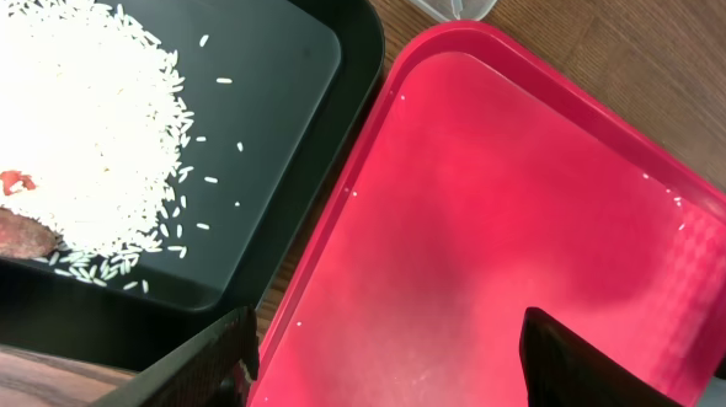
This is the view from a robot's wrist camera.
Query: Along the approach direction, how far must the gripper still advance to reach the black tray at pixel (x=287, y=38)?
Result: 13.4 centimetres
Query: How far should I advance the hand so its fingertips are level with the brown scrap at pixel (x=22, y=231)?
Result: 6.9 centimetres
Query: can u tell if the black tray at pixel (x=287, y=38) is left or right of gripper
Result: left
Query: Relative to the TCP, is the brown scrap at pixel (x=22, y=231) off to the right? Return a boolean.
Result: false
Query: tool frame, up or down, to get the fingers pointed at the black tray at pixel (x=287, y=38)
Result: up
